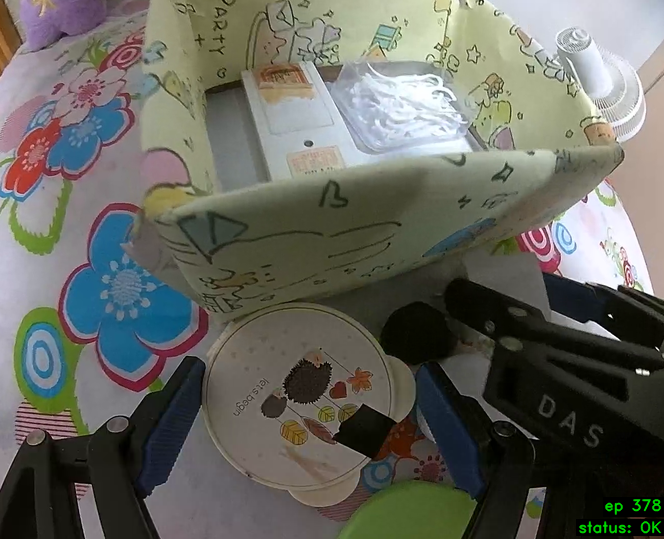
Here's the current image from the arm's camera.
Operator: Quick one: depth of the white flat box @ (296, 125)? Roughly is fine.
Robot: 0.14m
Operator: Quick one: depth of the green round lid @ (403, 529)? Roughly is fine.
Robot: 0.11m
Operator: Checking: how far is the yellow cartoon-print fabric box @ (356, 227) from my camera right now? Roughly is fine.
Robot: 0.07m
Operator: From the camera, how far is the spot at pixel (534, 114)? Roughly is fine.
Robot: 0.14m
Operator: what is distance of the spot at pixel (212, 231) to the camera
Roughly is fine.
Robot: 0.05m
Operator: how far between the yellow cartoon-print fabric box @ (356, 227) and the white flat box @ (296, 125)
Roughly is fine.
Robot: 0.10m
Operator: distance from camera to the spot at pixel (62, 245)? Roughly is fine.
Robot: 0.13m
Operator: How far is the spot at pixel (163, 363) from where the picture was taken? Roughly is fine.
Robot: 0.12m
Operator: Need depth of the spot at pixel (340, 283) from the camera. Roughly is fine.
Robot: 0.12m
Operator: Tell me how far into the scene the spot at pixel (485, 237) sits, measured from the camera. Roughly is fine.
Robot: 0.13m
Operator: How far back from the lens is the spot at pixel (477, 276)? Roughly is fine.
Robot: 0.14m
